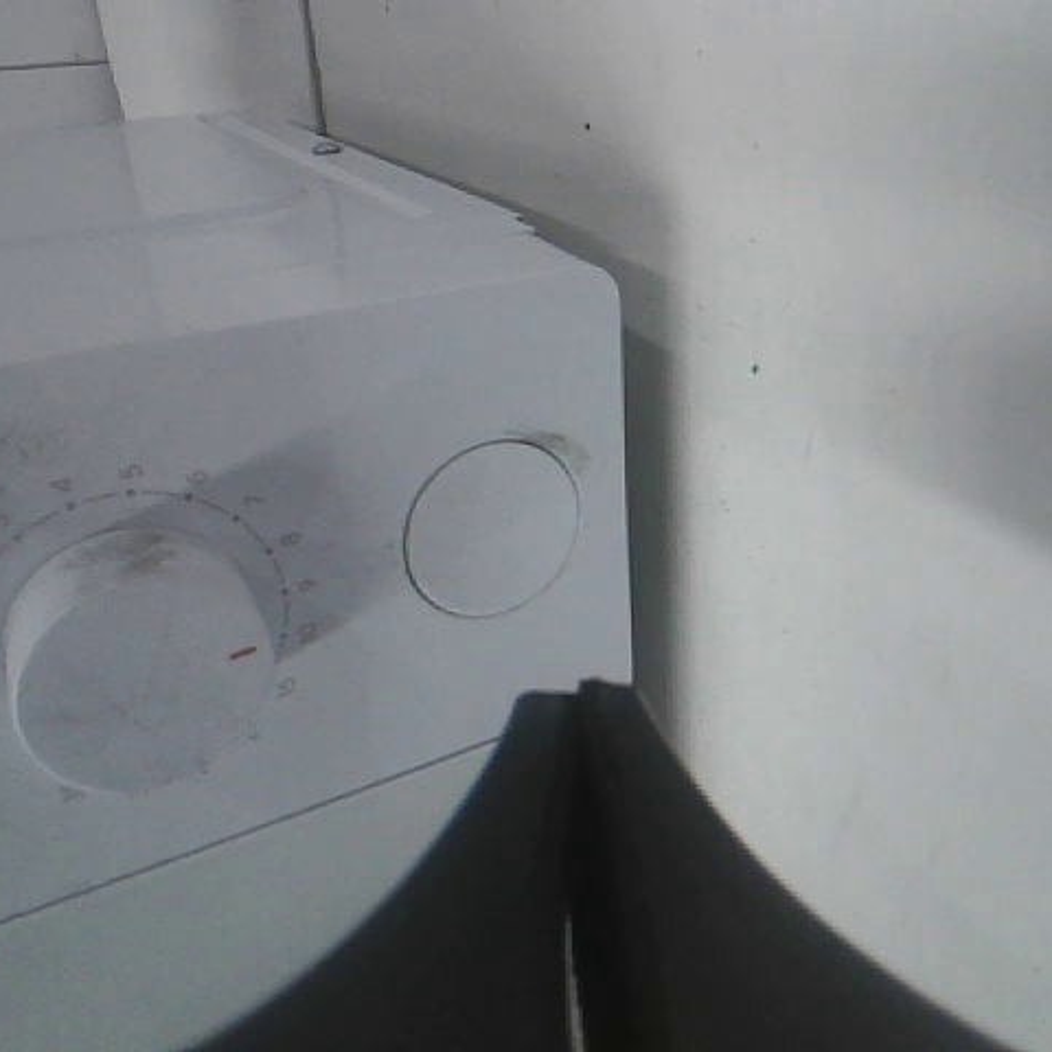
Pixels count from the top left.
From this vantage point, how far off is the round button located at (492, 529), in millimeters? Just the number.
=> 205
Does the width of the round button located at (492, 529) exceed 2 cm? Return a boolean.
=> True
